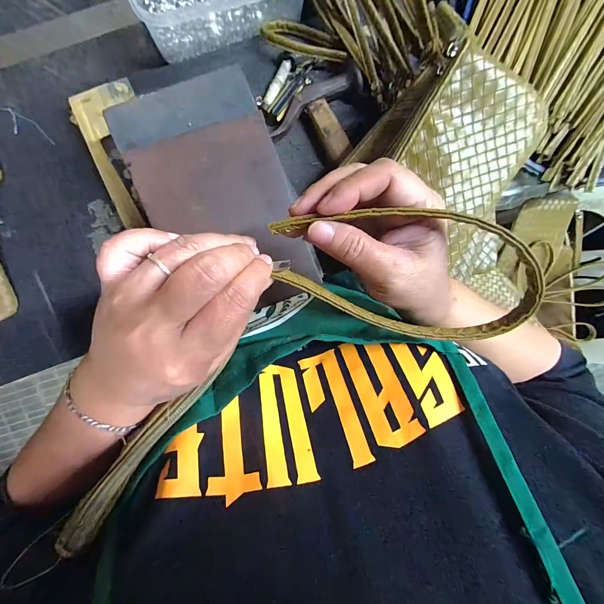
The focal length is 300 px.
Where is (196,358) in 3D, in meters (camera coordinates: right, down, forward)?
(-0.047, 0.025, 0.130)

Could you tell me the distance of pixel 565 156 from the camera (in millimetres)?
386

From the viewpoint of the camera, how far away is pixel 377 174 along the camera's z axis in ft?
0.478

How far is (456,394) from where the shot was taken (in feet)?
0.595

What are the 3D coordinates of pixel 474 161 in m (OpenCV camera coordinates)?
(0.155, -0.126, 0.265)

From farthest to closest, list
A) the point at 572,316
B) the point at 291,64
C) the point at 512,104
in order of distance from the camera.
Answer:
the point at 572,316 → the point at 291,64 → the point at 512,104

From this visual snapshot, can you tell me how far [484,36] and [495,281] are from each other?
0.395 metres

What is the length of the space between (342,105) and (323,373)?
350mm

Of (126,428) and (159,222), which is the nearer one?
(126,428)

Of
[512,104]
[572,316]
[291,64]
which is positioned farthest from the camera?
[572,316]

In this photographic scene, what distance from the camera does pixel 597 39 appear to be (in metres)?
0.351

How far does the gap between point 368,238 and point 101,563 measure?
25.1 centimetres

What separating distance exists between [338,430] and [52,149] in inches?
18.00

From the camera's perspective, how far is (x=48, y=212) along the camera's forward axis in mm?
366

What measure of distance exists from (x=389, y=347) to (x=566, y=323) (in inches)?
26.83

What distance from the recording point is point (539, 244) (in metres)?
0.576

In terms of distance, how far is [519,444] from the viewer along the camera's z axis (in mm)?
169

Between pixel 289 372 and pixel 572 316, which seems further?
pixel 572 316

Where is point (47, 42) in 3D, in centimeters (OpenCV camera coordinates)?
(-30.3, -30.9, 35.1)

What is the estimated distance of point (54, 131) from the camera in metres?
0.359

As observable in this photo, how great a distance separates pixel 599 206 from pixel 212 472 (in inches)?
31.15

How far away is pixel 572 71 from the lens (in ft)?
1.169

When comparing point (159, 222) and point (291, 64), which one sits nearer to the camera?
point (159, 222)
